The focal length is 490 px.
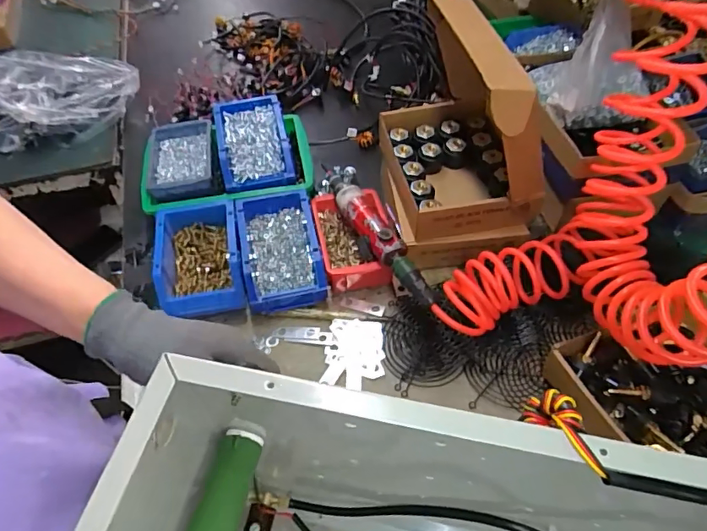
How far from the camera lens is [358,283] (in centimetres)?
68.4

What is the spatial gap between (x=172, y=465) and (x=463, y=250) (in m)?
0.457

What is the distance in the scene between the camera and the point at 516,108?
508 mm

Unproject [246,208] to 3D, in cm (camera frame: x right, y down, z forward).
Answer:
(-15.1, -8.1, 69.7)

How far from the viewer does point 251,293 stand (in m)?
0.622

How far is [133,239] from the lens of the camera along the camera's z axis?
2.410 feet

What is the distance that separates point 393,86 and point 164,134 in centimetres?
43.5

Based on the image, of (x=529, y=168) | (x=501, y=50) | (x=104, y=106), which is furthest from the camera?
(x=104, y=106)

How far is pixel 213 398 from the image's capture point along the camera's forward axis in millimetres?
357

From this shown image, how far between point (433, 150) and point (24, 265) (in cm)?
54.0

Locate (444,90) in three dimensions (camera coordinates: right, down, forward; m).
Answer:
(0.165, -0.315, 0.890)

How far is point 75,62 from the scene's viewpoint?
32.92 inches

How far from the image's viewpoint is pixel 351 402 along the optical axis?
25.2 centimetres

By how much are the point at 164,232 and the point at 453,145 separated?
42.8 cm

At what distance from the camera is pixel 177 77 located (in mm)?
983

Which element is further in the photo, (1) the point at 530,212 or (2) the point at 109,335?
(1) the point at 530,212

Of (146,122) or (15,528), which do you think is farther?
(146,122)

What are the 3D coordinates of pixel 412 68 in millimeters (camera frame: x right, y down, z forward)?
(110, -367, 919)

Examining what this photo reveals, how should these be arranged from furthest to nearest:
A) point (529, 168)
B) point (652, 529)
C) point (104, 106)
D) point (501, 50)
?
point (104, 106)
point (529, 168)
point (501, 50)
point (652, 529)

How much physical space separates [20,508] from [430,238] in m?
0.516

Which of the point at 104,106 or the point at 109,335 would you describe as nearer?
the point at 109,335

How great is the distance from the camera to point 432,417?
248mm

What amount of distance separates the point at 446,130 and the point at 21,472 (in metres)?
0.662
